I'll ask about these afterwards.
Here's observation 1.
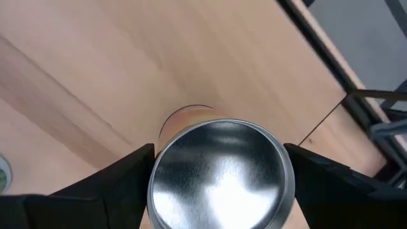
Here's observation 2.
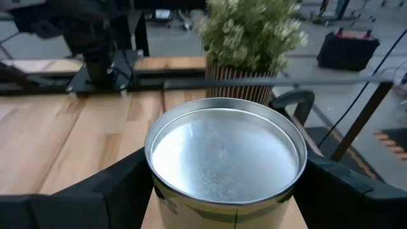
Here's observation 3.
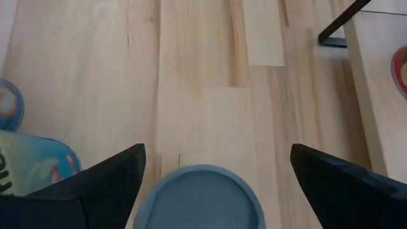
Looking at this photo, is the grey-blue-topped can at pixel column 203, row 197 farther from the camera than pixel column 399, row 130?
no

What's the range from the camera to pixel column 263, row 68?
about 8.7 inches

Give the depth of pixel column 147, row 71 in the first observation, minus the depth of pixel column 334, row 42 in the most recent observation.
-1.4 inches

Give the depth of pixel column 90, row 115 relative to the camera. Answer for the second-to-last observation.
about 16.0 inches

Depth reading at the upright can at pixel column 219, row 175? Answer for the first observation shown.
about 3.6 inches

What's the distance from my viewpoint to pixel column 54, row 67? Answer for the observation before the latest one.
about 21.6 inches

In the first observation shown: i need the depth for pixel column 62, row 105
about 9.1 inches

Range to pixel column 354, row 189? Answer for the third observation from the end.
about 2.4 inches

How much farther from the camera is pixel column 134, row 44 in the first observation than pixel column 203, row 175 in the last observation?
3.4 inches

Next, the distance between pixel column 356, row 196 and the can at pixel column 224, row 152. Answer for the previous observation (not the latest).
about 2.0 inches

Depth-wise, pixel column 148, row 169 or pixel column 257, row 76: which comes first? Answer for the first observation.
pixel column 148, row 169

